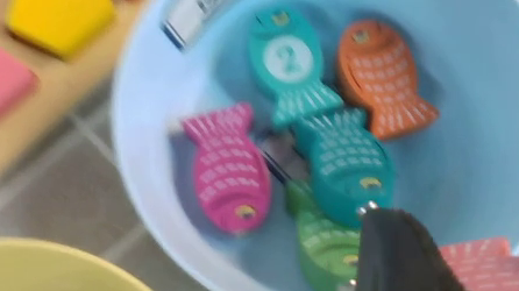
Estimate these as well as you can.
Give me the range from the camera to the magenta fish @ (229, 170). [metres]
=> 0.22 metres
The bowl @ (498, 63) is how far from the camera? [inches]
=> 8 inches
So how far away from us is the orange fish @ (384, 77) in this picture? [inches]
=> 9 inches
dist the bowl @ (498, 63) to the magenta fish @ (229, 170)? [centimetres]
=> 9 centimetres
